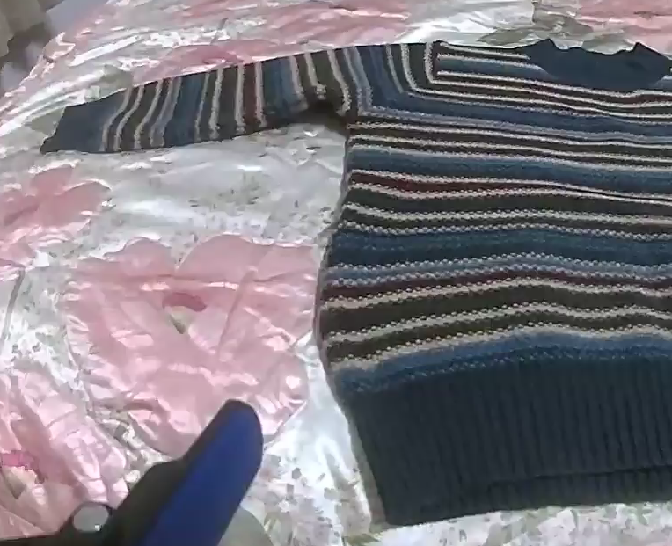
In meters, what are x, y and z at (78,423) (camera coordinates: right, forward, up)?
(-0.195, 0.356, -0.106)

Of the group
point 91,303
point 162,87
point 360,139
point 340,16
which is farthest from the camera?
point 340,16

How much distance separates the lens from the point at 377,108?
0.525 meters

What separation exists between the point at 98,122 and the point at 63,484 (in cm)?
41.4

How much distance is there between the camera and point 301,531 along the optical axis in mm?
304

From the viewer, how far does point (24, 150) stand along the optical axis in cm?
57.9

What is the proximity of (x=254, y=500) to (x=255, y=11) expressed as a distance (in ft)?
2.256

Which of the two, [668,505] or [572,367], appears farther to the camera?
[572,367]

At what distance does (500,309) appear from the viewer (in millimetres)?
355

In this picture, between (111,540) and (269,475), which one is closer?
(111,540)

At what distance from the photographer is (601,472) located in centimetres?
27.9

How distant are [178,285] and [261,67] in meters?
0.334

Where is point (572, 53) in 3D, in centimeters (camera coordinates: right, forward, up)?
(28.5, 59.4, 28.1)

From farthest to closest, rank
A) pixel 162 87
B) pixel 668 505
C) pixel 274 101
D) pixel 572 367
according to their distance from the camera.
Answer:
1. pixel 162 87
2. pixel 274 101
3. pixel 572 367
4. pixel 668 505

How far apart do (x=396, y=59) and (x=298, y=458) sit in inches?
18.60

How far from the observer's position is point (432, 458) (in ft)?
1.005

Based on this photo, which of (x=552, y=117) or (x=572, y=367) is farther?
(x=552, y=117)

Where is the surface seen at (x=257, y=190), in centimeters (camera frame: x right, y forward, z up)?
(-7.2, 47.6, 7.2)

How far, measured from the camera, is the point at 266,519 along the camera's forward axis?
1.023ft

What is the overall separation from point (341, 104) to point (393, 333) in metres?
0.272

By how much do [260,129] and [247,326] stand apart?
0.789ft

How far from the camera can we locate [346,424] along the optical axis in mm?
331

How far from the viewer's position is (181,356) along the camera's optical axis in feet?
1.218
